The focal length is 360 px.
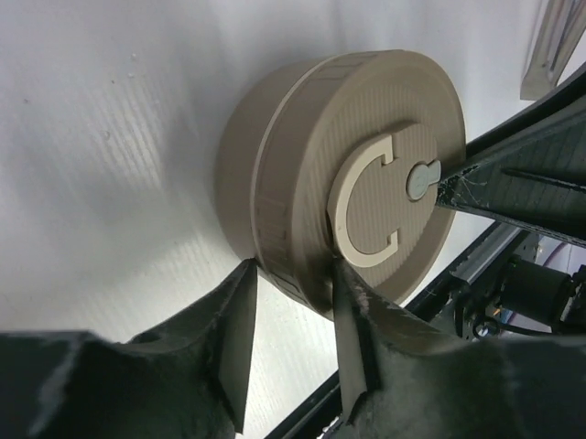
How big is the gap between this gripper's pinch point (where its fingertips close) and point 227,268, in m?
0.045

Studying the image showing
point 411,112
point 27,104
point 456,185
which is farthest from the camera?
point 456,185

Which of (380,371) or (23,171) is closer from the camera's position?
(380,371)

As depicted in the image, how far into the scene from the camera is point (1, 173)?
0.371ft

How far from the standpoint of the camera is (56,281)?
0.131 metres

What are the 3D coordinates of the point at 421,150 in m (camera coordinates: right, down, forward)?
(0.054, -0.030, 0.156)

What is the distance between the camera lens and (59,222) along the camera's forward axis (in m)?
0.127

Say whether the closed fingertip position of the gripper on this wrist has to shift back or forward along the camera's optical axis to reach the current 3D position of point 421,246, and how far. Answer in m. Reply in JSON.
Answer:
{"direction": "forward", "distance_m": 0.031}

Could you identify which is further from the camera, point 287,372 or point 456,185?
point 287,372

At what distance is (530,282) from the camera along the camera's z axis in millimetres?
391

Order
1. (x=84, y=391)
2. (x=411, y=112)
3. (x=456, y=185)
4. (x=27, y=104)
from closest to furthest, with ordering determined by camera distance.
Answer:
1. (x=84, y=391)
2. (x=27, y=104)
3. (x=411, y=112)
4. (x=456, y=185)

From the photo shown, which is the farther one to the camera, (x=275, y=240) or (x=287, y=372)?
(x=287, y=372)

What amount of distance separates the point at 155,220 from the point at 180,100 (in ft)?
0.166

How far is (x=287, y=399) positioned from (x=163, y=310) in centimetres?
12.0

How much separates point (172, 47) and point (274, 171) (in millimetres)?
64

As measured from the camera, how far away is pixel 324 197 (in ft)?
0.429

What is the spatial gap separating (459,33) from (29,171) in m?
0.272

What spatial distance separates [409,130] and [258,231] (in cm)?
7.5

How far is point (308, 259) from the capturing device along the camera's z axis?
0.132 m

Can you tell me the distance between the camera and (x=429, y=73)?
0.150 meters

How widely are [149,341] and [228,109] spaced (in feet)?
0.374

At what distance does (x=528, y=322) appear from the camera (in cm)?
44.5

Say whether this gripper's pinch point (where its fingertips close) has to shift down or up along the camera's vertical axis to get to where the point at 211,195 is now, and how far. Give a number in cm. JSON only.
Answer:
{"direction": "up", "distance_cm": 3.0}

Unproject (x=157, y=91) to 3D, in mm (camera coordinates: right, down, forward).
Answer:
(-54, -49, 136)

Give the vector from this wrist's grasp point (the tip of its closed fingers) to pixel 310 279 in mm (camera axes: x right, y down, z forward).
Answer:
(7, 4, -14)

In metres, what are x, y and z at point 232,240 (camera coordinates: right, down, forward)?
(-0.031, 0.010, 0.165)

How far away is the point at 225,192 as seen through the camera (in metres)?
0.153
